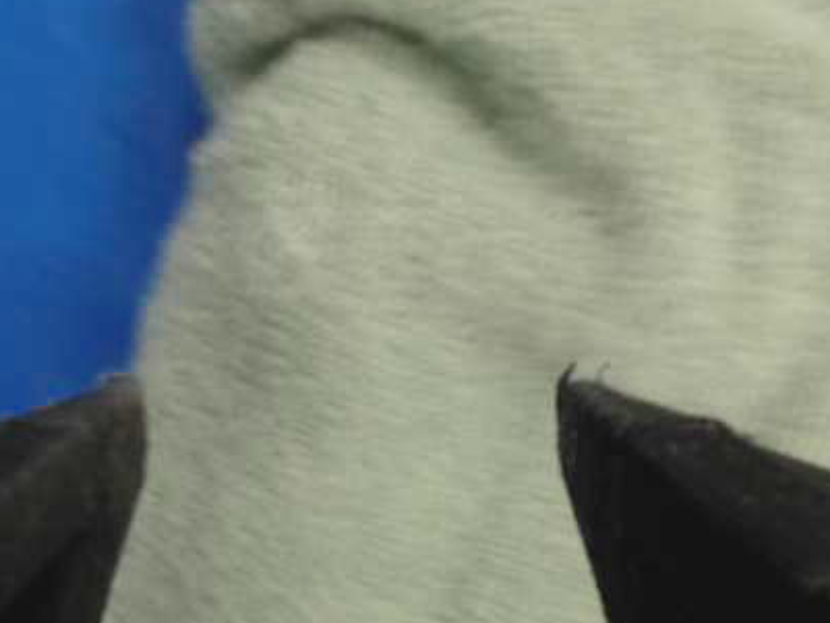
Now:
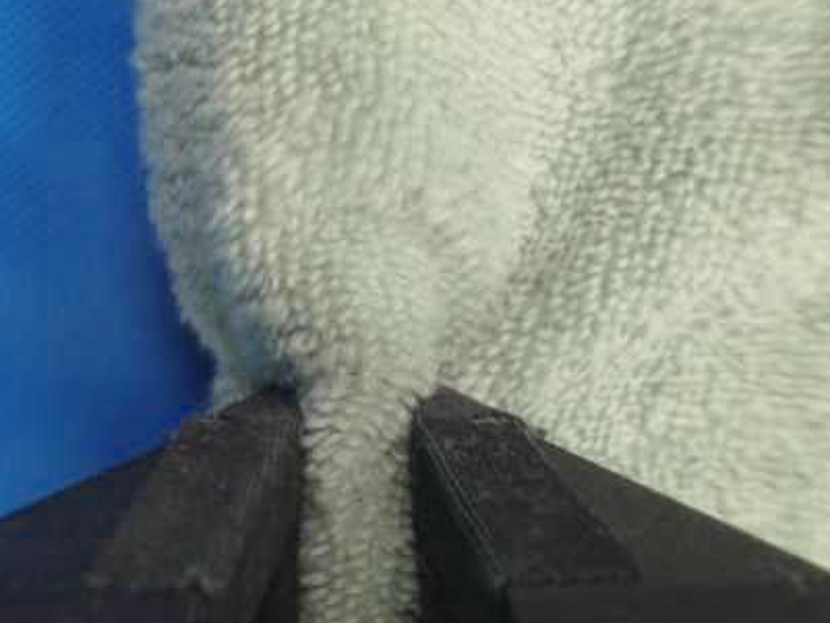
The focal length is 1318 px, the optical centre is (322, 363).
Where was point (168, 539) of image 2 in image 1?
on the gripper
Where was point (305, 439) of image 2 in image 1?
moved
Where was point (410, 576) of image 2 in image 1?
moved
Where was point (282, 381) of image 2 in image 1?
moved
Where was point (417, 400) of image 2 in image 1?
moved
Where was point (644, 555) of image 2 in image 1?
on the gripper
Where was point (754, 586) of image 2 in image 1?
on the gripper
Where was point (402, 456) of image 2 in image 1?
moved
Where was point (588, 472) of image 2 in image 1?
on the gripper
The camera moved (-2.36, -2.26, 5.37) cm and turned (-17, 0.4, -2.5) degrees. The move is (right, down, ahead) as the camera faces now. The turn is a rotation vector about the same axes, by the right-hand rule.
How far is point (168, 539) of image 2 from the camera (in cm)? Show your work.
In image 1: it moves with the camera, so can't triangulate
Depth by eye ≈ 9.5 cm
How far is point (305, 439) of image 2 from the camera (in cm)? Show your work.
In image 1: it moved, so can't triangulate
Depth by eye ≈ 13.0 cm
